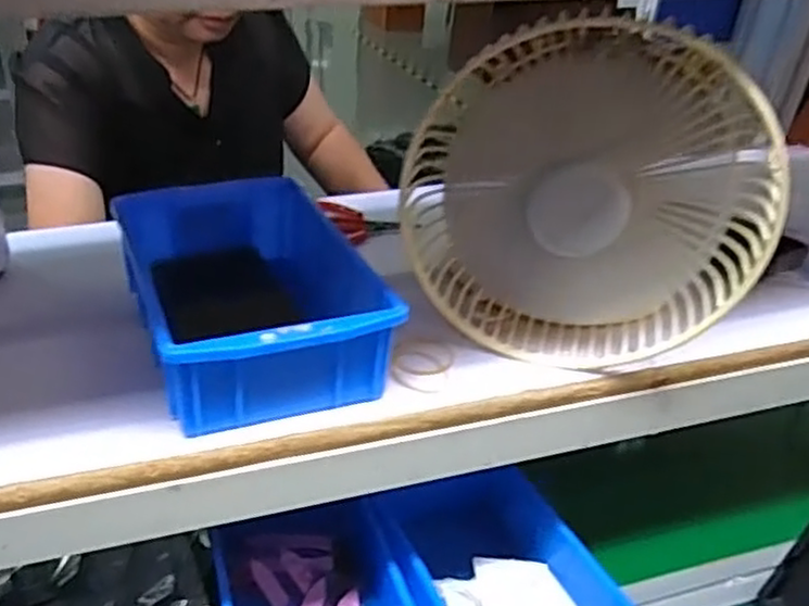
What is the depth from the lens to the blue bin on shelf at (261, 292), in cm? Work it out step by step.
Opposite edges: (154, 356), (405, 303)
Actual span parallel to the image plane ≈ 16.2 cm
Span in the image = √((405 − 154)² + (356 − 303)²) = 257 px
Focal length ≈ 770 px
Depth = focal length × actual span / span in the image = 770 × 16.2 / 257 = 48.5 cm
